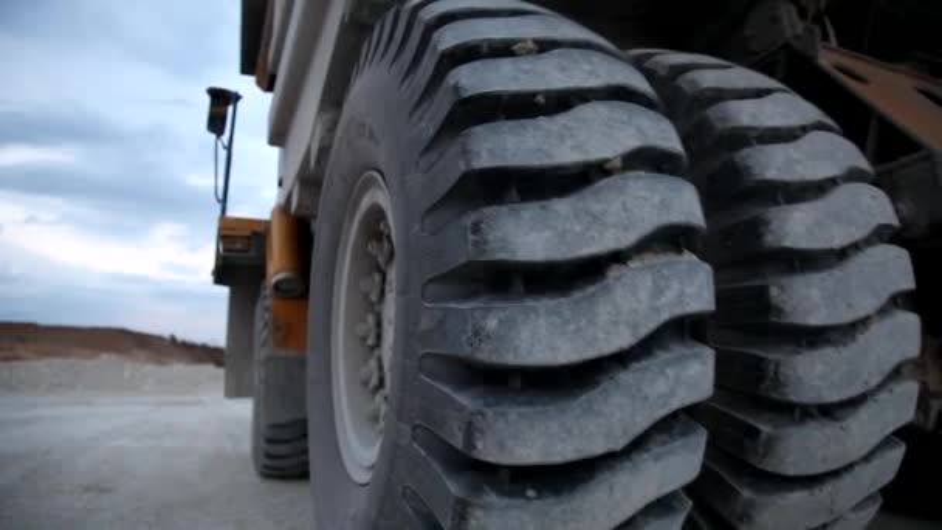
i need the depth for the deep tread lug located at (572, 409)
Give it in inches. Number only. 87.1
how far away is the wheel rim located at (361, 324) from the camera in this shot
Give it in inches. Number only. 130.0
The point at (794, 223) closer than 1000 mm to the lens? Nope
